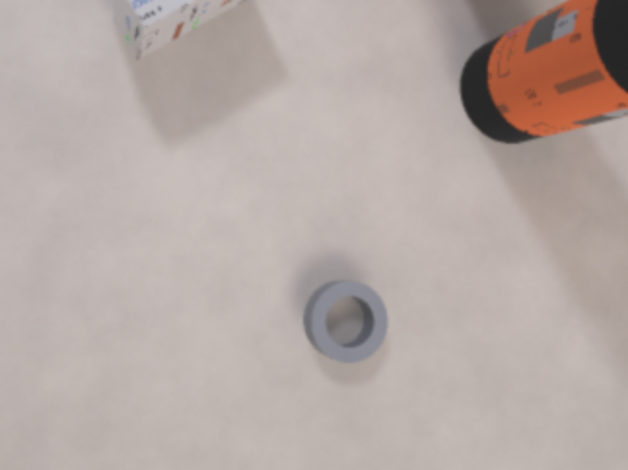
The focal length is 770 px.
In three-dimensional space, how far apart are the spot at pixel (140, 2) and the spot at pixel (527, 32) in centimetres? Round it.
23cm
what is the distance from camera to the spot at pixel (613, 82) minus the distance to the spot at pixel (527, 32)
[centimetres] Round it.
-6cm
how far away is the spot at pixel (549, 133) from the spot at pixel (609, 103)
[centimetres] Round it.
8cm
